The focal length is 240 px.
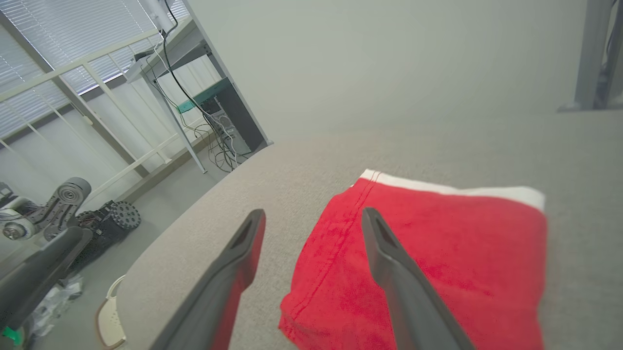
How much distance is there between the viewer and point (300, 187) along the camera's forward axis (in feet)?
1.252

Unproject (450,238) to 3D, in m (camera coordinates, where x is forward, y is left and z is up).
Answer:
(0.162, -0.095, -0.045)

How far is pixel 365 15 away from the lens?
1.831 feet

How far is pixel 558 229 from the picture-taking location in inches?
6.69

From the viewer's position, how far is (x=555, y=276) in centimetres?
14.8

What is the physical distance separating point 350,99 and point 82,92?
7.308ft

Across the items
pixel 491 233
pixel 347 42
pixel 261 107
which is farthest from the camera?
pixel 261 107

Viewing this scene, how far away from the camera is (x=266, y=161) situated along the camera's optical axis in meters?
0.563

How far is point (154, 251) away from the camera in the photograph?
44.4 cm

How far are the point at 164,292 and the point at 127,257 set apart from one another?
1.296 m

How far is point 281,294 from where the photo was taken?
232mm

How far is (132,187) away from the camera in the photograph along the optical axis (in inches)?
79.02

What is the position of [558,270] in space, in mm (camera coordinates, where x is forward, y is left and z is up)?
(150, -163, -64)

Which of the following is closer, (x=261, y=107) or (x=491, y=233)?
(x=491, y=233)

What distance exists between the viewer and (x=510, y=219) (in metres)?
0.156

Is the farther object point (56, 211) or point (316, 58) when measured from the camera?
point (56, 211)

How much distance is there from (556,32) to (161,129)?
2431mm

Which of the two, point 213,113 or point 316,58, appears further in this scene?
point 213,113

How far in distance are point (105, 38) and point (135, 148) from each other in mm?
897

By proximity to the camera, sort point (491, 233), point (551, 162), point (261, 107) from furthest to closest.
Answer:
point (261, 107)
point (551, 162)
point (491, 233)

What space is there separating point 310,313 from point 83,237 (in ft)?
0.629

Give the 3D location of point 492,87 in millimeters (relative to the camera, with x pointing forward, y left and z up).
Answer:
(513, -397, 189)

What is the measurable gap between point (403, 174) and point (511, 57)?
40.4 centimetres
